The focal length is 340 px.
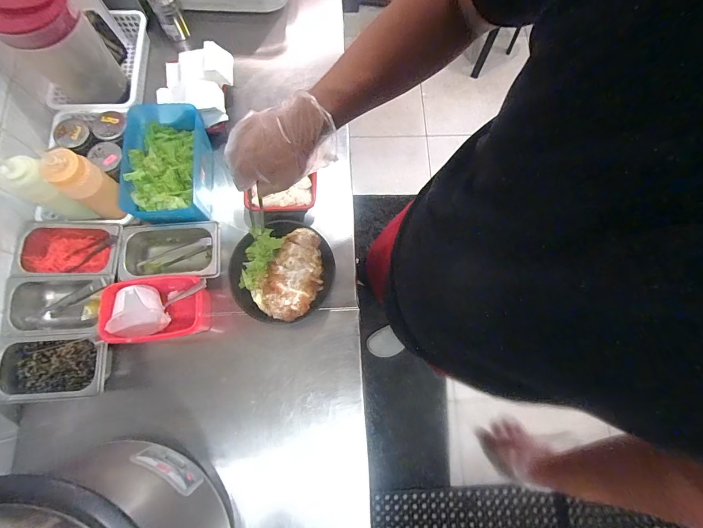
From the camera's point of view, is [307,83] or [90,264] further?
[307,83]

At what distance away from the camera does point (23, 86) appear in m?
0.65

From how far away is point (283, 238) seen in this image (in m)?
0.62

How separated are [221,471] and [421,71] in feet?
2.23

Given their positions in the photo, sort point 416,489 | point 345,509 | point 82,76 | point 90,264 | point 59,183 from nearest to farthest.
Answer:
1. point 59,183
2. point 345,509
3. point 90,264
4. point 82,76
5. point 416,489

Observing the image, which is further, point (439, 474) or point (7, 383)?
point (439, 474)

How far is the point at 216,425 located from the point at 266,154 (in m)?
0.47

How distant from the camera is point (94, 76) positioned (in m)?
0.73

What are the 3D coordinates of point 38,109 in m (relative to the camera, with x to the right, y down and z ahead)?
(-0.617, -0.305, 0.674)

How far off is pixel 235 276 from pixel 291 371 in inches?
7.86

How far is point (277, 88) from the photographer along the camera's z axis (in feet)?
2.68

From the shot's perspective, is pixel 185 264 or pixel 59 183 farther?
pixel 185 264

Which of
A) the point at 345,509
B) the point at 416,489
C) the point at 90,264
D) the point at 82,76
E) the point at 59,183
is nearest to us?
the point at 59,183

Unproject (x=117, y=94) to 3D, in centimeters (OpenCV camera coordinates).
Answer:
(-53.5, -38.7, 78.2)

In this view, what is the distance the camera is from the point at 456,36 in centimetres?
40.0

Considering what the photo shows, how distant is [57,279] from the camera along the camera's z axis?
595mm

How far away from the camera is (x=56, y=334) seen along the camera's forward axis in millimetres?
571

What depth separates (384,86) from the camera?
427mm

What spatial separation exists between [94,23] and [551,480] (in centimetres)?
117.1

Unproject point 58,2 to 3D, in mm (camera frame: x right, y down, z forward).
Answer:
(-496, -443, 579)

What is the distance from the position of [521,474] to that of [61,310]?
2.811 feet

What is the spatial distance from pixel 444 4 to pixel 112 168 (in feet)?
2.03

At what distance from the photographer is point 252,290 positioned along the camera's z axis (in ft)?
2.02
